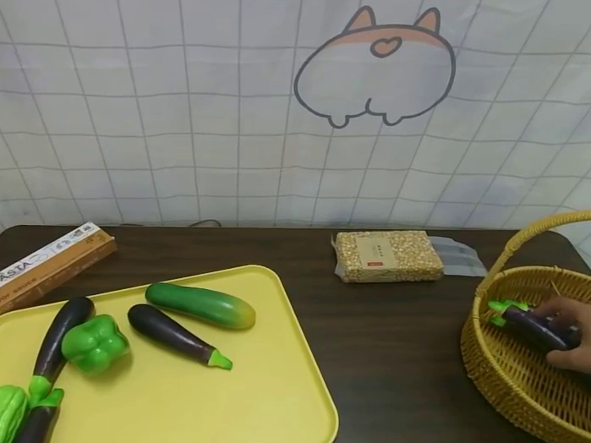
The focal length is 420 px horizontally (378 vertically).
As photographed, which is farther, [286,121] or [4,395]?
[286,121]

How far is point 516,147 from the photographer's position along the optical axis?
66.9cm

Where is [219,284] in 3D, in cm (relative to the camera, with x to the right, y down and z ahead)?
(-11.6, 10.7, 63.2)

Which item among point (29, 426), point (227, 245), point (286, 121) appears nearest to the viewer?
point (29, 426)

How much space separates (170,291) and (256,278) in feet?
0.44

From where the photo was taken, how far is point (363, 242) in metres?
0.70

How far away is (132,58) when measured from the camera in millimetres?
512

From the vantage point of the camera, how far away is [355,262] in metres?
0.67

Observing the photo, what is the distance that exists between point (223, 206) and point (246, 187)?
0.07 meters

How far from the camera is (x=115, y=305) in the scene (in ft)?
1.95

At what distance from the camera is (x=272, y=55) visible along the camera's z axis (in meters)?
0.53

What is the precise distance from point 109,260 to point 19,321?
16.8 cm

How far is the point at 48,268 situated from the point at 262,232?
0.36 m

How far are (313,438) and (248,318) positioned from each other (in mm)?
184

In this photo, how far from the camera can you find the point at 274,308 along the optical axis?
2.019 feet

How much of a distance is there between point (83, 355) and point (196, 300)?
0.558 feet

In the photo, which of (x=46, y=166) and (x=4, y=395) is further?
(x=46, y=166)

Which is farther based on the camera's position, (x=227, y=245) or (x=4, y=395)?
(x=227, y=245)

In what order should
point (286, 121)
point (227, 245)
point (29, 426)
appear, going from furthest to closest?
point (227, 245)
point (286, 121)
point (29, 426)

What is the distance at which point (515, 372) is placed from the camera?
0.59 metres

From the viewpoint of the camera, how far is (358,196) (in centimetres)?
74.5

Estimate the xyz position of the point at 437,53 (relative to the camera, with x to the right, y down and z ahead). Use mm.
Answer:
(177, -234, 547)

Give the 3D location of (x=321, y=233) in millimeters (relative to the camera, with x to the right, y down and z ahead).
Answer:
(47, 26, 801)
